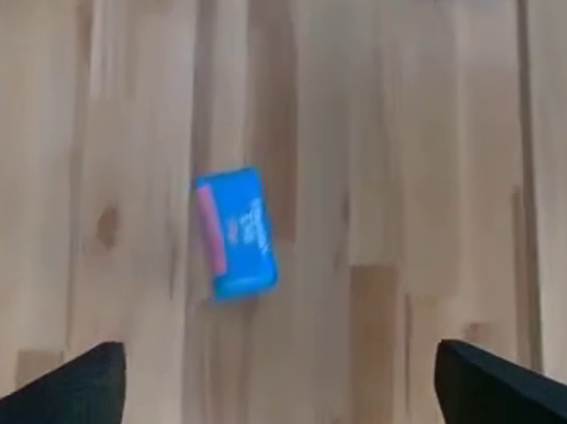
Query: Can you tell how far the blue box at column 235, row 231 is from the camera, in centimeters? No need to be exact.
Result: 32 cm
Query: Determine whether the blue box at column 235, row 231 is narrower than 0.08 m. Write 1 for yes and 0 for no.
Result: 1
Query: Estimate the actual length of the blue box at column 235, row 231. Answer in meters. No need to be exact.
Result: 0.08 m
